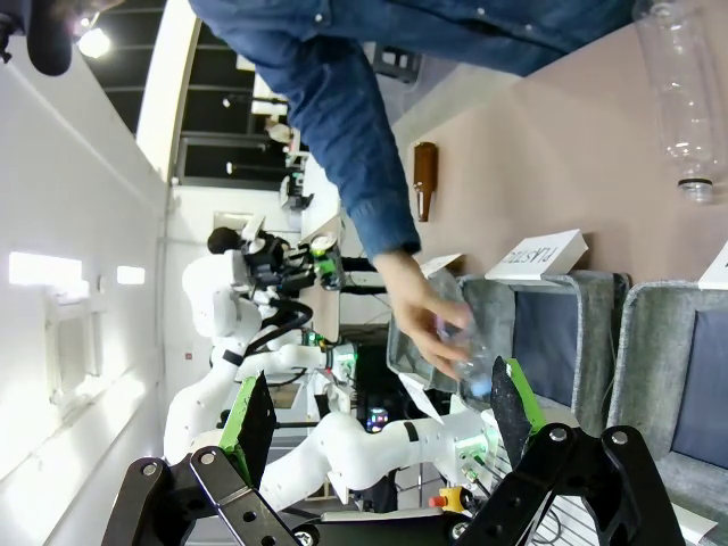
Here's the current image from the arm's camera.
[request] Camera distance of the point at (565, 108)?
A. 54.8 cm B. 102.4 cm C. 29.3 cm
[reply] A
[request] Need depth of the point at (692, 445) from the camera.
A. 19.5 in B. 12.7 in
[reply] B
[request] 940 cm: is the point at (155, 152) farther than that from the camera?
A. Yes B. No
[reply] B
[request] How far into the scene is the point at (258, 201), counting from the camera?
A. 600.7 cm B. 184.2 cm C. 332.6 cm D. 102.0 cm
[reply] A
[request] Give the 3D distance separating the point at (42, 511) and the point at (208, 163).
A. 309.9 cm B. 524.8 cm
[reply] B
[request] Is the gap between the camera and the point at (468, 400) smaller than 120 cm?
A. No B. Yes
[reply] B
